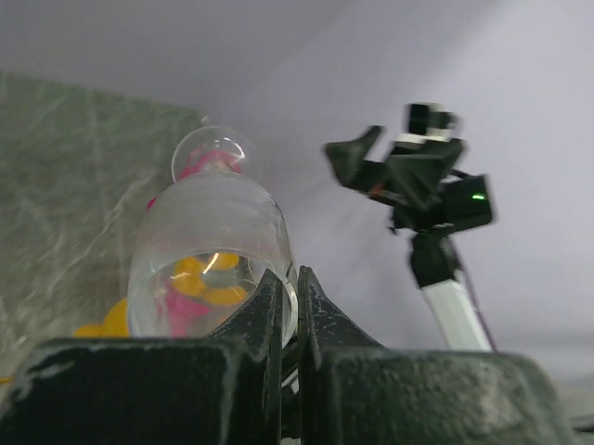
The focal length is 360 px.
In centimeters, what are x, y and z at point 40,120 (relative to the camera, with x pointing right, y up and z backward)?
(-44.9, 18.3, -63.1)

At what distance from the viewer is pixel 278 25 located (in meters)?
0.80

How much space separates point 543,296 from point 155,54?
952 mm

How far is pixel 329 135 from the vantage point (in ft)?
2.97

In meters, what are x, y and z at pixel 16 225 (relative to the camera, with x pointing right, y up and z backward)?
(-0.413, -0.001, -0.530)

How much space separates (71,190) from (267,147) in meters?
0.51

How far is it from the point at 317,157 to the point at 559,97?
0.52m

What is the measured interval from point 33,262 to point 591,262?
0.99 metres

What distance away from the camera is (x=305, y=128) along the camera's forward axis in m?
0.94

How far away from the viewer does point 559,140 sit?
2.317 feet

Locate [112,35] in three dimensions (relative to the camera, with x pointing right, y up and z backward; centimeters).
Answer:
(-33.0, 34.0, -64.6)

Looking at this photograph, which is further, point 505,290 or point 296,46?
point 296,46

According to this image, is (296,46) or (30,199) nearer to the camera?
(30,199)

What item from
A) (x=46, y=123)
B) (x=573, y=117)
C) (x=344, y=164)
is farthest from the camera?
(x=573, y=117)

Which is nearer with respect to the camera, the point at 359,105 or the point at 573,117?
the point at 573,117

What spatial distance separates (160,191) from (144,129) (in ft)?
0.53

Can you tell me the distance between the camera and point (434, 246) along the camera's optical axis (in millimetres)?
510

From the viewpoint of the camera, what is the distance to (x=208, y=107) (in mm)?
1025

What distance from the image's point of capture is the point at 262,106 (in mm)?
989

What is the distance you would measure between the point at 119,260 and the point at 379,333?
62.4 centimetres

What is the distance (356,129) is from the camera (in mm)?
874

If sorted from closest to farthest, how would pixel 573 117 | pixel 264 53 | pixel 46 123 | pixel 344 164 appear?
pixel 344 164
pixel 46 123
pixel 573 117
pixel 264 53

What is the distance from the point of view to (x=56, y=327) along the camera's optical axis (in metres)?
0.52
